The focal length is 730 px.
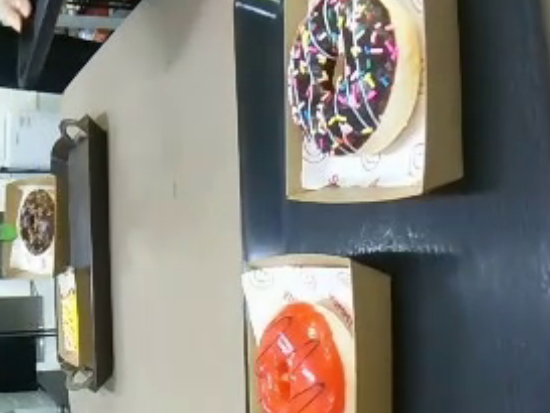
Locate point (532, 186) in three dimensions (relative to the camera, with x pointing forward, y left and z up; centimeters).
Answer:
(31.8, -11.7, 1.1)

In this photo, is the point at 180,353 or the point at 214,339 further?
the point at 180,353

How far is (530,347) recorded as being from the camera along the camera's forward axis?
1.036 feet

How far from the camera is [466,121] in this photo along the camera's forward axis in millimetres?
357

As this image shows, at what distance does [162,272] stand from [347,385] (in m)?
0.409

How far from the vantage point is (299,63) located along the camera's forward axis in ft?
1.386

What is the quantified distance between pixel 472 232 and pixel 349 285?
0.236 feet

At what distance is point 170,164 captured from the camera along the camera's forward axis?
75.1 cm

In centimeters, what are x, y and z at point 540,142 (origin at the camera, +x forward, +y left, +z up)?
(31.3, -11.9, 3.0)

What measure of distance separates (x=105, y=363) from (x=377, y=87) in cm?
70.5

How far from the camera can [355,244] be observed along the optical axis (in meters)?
0.445

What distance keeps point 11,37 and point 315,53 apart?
268.4 centimetres

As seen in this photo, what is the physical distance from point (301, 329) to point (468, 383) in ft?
0.393

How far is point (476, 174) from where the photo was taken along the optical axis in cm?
35.2

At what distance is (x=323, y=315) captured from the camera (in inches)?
16.67

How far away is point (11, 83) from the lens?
2.859m

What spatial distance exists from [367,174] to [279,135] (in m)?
0.151

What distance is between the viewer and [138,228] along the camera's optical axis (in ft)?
2.778

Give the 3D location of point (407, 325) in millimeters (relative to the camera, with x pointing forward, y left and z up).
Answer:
(397, -74, -64)
